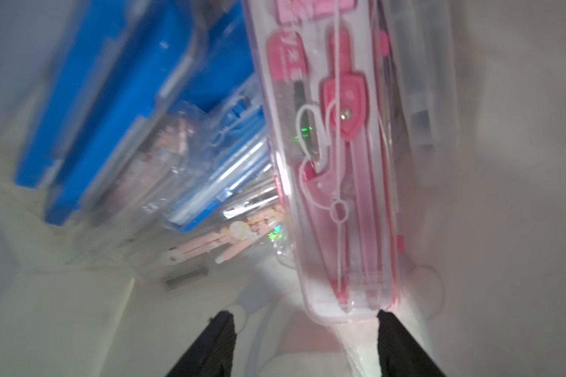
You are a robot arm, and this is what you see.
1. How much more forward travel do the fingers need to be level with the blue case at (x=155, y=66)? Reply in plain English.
1.9 in.
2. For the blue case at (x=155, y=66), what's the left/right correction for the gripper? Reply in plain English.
Should be 2.5 in left.
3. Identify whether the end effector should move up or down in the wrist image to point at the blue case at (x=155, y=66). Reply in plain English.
Looks like up.
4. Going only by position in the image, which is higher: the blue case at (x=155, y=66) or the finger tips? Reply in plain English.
In the image, the blue case at (x=155, y=66) appears higher than the finger tips.
